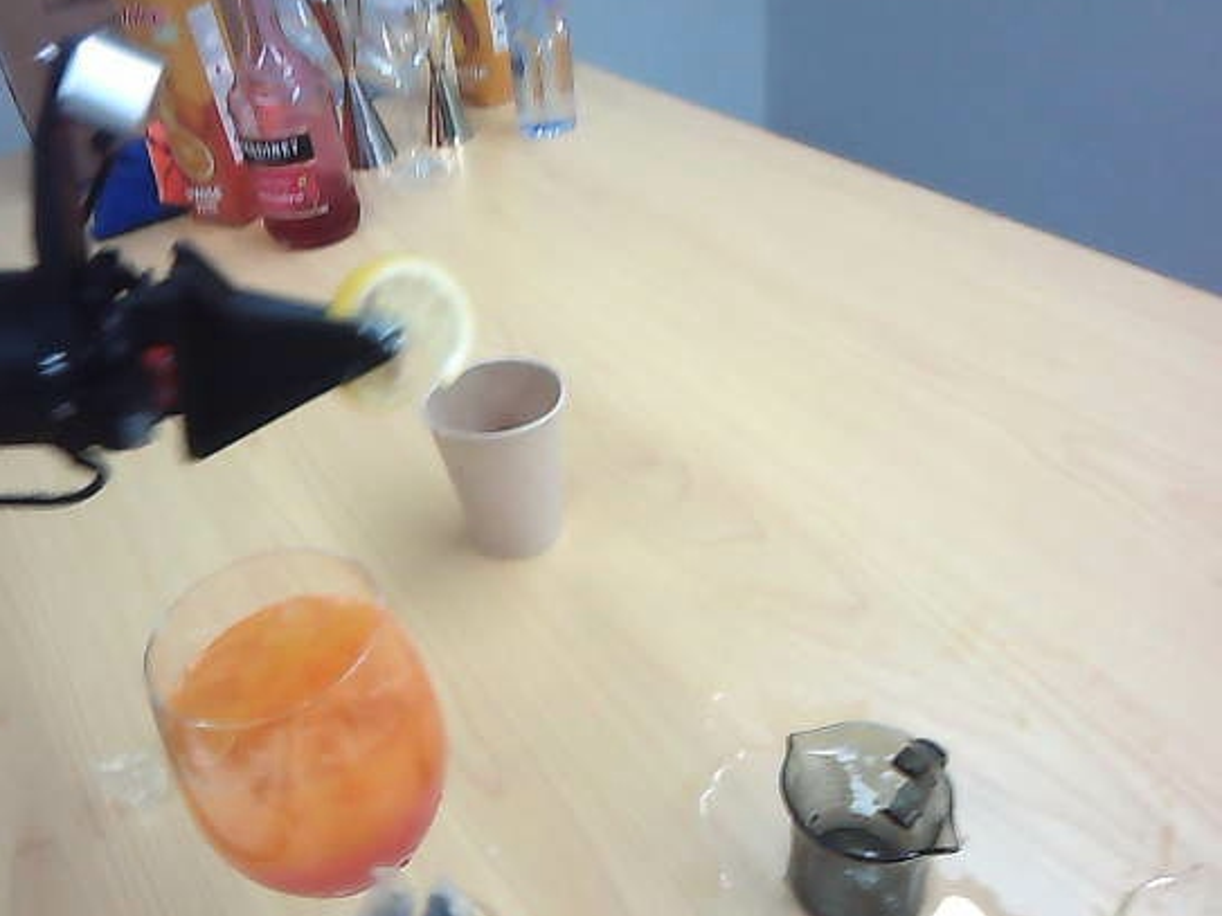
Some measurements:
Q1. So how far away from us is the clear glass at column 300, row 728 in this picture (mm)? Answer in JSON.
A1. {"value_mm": 262}

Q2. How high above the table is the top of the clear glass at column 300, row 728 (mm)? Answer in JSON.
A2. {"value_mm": 197}

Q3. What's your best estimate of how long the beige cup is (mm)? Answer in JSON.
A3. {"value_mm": 107}

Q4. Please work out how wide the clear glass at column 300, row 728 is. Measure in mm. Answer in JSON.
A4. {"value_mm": 71}

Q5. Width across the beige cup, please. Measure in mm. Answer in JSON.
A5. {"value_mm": 63}

